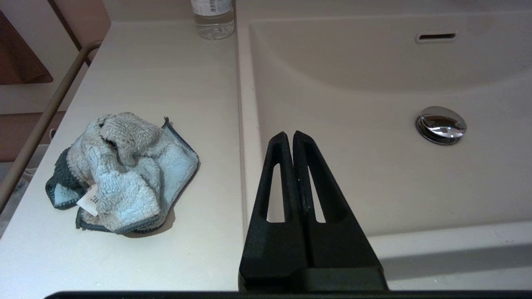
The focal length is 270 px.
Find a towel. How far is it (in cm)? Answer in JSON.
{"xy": [122, 172], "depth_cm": 24.2}
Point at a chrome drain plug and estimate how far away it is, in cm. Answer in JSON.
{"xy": [441, 124], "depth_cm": 38.7}
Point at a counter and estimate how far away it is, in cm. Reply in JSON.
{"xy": [166, 82], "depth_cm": 39.1}
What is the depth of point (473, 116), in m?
0.400
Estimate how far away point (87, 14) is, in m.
0.484
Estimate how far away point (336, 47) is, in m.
0.424
